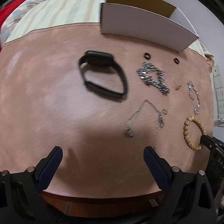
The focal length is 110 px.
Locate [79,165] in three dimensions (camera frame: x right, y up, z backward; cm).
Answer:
(-4.4, -7.3, -12.6)

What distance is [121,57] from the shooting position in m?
0.15

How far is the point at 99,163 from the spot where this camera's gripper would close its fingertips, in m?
0.03

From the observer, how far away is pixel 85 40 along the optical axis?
14.5 cm

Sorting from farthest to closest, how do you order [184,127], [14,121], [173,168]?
[184,127] > [14,121] > [173,168]

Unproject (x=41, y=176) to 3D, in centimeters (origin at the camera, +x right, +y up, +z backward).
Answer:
(-5.2, -4.9, -5.5)

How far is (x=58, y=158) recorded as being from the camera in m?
0.09

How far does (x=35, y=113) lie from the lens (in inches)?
4.85

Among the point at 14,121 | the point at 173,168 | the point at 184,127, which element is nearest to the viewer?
the point at 173,168

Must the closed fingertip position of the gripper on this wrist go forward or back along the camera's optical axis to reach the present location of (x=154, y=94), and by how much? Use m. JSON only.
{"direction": "forward", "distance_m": 0.023}

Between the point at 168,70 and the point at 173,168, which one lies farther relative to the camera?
the point at 168,70

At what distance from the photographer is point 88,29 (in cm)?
14.9

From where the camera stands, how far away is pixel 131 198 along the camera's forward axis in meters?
0.13

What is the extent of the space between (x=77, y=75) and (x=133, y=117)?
3.85 inches

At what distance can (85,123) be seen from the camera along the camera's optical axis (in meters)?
0.13

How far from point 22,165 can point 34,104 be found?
106 millimetres

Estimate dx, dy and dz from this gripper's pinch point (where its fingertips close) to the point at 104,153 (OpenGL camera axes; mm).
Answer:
(3, -14, -5)

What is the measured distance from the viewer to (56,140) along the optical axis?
12.5cm

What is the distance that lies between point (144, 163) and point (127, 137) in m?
0.05

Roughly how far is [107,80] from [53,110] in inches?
3.37

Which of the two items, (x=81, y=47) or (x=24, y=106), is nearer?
(x=24, y=106)

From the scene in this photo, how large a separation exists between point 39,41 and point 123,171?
274 millimetres

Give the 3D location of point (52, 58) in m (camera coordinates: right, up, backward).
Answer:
(-0.093, 0.088, -0.134)

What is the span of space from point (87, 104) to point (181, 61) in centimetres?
21.0

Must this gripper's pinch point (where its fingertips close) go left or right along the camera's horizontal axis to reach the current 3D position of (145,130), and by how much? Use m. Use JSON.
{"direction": "right", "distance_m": 0.059}

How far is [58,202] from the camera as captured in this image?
0.11 meters
